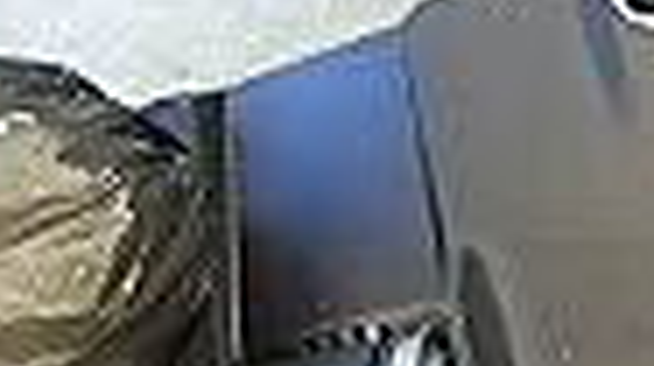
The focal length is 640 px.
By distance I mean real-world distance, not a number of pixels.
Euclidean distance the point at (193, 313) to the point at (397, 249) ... 149 millimetres
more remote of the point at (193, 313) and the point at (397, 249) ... The point at (397, 249)
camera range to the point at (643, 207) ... 383 millimetres
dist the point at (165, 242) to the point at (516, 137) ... 235 millimetres
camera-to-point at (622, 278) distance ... 381 millimetres
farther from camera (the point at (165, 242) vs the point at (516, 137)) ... The point at (516, 137)
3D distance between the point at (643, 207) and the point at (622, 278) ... 46 millimetres
